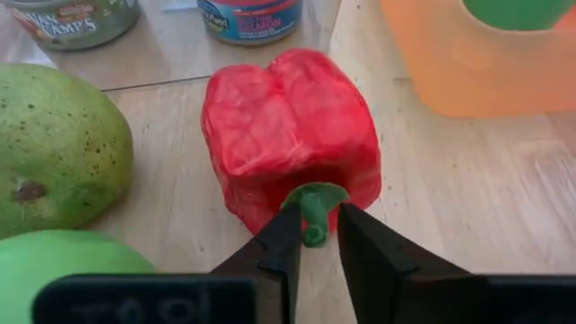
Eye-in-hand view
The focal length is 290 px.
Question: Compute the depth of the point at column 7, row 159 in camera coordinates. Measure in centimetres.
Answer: 10.2 centimetres

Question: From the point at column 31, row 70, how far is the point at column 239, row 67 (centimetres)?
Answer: 8.2 centimetres

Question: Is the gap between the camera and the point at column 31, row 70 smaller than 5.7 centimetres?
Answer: no

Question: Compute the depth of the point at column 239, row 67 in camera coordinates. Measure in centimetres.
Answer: 12.6 centimetres

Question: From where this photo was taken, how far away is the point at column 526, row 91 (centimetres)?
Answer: 15.9 centimetres

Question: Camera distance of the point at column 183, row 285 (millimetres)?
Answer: 34 millimetres

